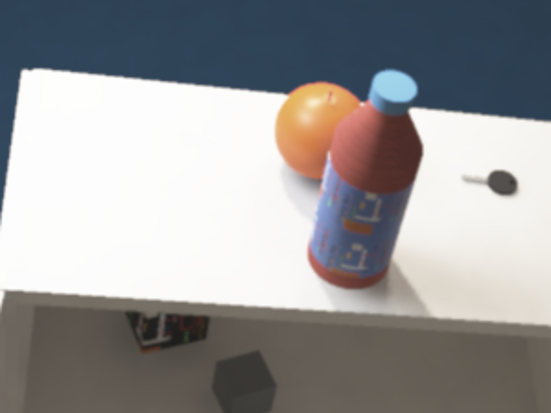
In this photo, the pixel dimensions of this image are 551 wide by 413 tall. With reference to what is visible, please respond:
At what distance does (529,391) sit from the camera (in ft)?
4.183

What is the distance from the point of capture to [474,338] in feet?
4.296

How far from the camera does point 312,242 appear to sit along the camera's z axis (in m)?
1.042

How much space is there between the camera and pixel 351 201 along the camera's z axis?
0.978 metres

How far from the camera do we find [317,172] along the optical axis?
1086mm

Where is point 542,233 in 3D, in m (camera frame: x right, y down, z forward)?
(0.219, 0.021, 1.114)

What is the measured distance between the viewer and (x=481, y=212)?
111.9 cm

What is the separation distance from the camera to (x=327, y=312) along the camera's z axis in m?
1.031

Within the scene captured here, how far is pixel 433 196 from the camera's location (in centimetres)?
112.4

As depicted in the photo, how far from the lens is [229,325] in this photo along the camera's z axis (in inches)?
50.43
